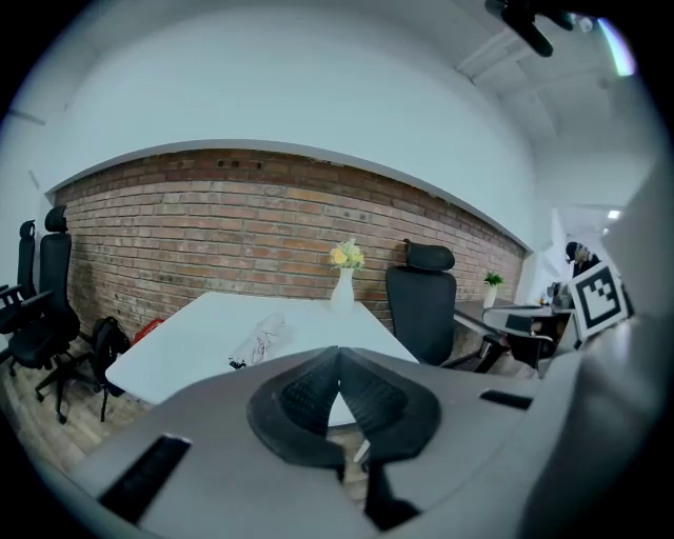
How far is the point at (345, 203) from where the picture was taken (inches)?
29.8 inches
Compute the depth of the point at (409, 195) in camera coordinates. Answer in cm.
82.6 centimetres
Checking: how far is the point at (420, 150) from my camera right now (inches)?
25.6 inches
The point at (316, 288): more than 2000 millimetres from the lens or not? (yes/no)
no
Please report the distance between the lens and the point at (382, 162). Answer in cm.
62.1 centimetres
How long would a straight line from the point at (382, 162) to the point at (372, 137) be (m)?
0.130 metres
